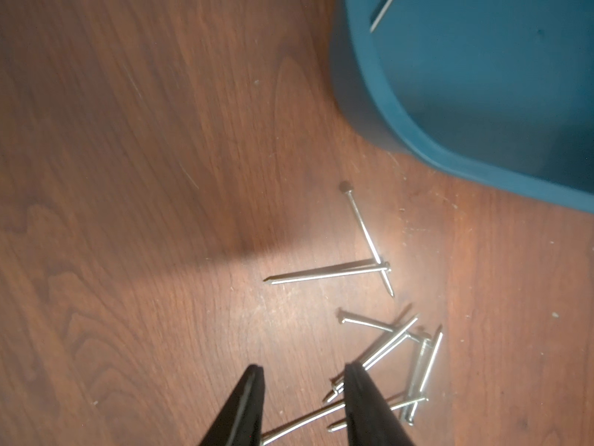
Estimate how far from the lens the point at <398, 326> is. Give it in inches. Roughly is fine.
~7 in
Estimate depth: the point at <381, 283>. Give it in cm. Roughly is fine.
~16 cm
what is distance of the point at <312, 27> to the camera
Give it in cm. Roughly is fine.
~12 cm
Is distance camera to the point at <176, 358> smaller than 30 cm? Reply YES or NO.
YES
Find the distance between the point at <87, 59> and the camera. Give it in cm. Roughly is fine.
~12 cm
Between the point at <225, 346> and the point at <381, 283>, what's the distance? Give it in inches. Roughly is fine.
~4 in
